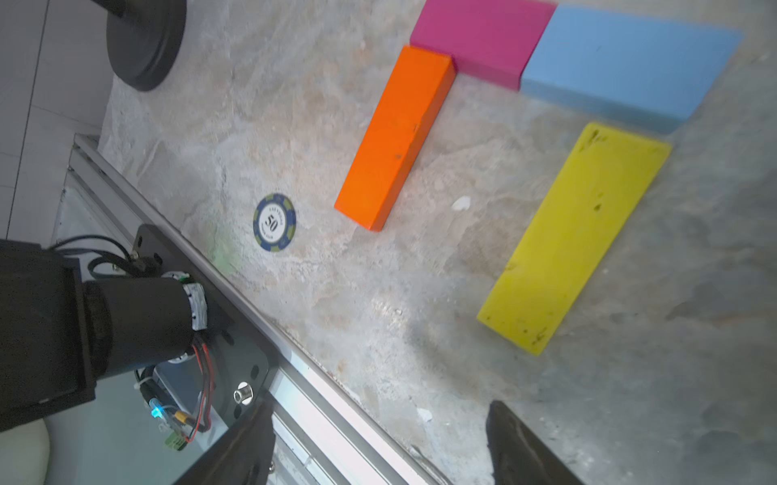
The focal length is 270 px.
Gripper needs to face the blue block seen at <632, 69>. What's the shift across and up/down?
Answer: Right by 9.6cm, up by 10.1cm
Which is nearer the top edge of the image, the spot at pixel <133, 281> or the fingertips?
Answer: The spot at pixel <133, 281>
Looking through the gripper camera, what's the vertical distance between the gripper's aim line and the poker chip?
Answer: Up by 2.4cm
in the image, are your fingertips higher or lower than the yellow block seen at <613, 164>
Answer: Lower
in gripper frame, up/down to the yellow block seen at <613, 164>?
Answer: Up by 7.0cm
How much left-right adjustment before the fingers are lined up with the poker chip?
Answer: Left by 7.8cm
